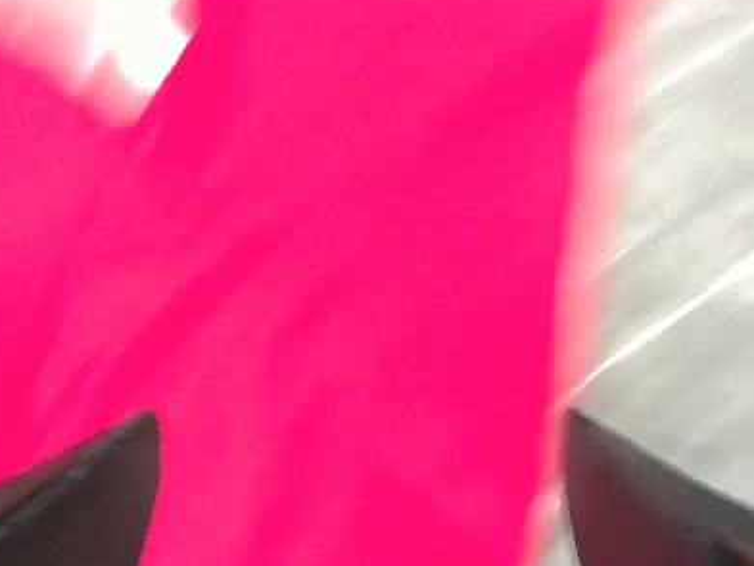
gripper to the red cloth at 304,263: go left or go right?
Answer: left
If we only count the gripper's forward direction, how far is the red cloth at 304,263 from the fingertips, in centimeters? Number only.
Answer: 13.3
